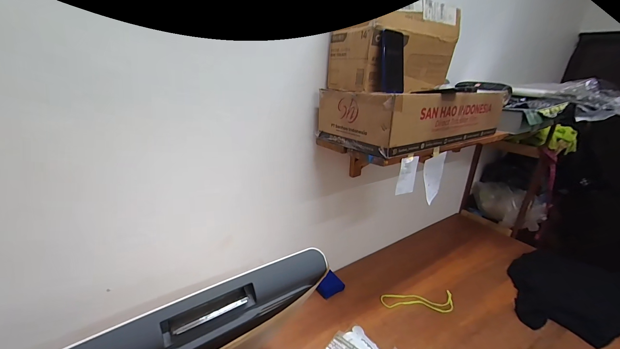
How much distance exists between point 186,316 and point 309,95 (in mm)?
689

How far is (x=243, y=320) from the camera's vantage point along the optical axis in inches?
15.87

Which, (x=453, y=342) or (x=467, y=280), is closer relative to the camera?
(x=453, y=342)

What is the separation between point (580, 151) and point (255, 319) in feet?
7.218

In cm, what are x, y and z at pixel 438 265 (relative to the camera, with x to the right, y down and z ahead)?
(63.3, 45.0, 128.7)

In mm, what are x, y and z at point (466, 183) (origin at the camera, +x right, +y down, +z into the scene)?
(993, 60, 1654)

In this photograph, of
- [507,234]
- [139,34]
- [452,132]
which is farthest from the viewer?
[507,234]

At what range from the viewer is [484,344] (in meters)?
0.912

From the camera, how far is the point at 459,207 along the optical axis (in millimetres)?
1717

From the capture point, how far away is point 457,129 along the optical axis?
80.1 cm

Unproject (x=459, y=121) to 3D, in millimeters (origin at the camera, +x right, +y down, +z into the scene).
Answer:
(453, -161, 791)

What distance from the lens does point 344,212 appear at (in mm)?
1199

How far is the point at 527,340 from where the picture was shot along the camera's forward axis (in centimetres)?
92.2

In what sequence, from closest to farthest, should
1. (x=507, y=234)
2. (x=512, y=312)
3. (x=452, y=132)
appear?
1. (x=452, y=132)
2. (x=512, y=312)
3. (x=507, y=234)

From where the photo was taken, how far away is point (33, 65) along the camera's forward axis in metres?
0.566

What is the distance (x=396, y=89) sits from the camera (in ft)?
2.278

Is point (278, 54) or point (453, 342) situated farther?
point (453, 342)

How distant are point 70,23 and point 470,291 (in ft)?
5.064

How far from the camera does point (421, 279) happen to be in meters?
1.211

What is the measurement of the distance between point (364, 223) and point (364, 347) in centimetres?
54.3

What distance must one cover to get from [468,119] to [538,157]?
34.71 inches

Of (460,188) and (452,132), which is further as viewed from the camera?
(460,188)

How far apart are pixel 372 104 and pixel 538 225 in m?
1.456
